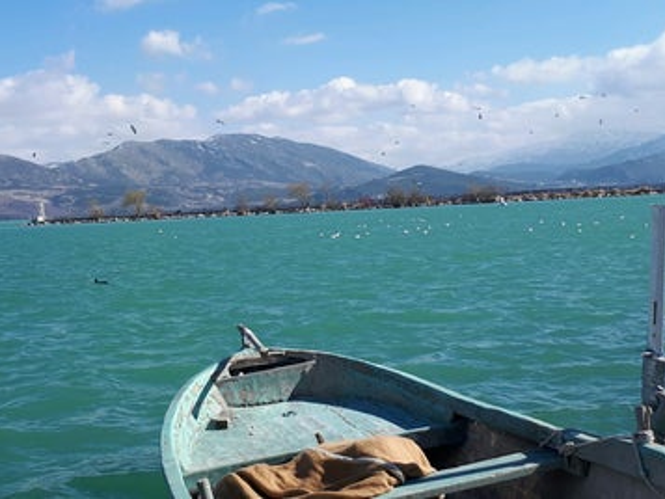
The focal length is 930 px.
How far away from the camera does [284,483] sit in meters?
8.76

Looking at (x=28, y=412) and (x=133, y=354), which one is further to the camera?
(x=133, y=354)

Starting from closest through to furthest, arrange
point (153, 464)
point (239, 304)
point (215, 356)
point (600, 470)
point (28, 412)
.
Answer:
point (600, 470)
point (153, 464)
point (28, 412)
point (215, 356)
point (239, 304)

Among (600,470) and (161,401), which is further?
(161,401)

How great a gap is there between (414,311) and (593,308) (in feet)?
19.5

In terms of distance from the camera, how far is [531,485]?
9195 millimetres

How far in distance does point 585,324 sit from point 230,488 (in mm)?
20186

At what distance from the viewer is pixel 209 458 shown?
34.8 feet

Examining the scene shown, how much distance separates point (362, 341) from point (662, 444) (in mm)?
18636

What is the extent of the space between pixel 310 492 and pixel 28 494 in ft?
23.1

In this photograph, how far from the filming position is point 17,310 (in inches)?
1565

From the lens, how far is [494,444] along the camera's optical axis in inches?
404

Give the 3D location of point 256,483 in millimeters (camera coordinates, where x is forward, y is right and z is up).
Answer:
(8820, -729, -2224)

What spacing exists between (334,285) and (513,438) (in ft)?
112

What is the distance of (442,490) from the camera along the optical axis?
8325 millimetres

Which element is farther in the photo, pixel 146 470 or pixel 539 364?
pixel 539 364

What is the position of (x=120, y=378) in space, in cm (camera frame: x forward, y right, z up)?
(2245, -517, -315)

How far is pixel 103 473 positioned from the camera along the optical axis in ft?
47.3

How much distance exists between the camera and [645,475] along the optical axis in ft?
25.5

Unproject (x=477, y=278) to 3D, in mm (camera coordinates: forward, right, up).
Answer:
(44165, 6863, -1368)

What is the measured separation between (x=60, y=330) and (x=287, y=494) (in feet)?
83.0

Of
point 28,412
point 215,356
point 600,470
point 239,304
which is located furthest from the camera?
point 239,304

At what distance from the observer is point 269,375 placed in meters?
13.7
